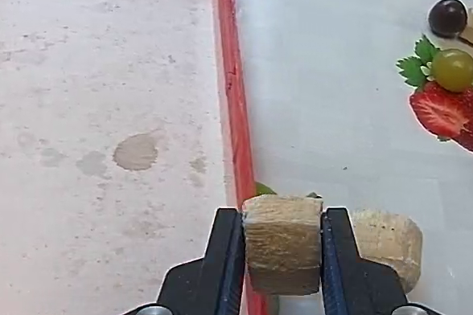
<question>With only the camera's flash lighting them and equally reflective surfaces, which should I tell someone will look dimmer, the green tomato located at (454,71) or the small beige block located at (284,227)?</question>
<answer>The green tomato</answer>
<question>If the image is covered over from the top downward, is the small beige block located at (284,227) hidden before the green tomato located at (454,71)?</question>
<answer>No</answer>
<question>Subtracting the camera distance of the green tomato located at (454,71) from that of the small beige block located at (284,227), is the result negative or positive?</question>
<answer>Negative</answer>
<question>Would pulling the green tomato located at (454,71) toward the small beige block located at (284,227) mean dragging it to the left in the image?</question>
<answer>Yes</answer>
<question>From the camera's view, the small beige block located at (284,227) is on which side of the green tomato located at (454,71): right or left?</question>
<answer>Left</answer>
